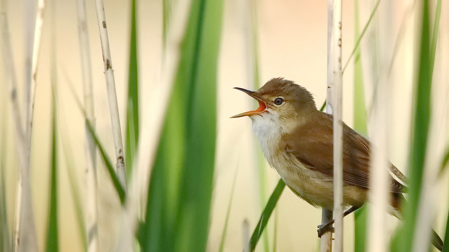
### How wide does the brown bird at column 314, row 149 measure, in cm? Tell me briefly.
3.9cm

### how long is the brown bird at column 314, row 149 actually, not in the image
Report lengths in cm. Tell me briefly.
About 12.2cm.

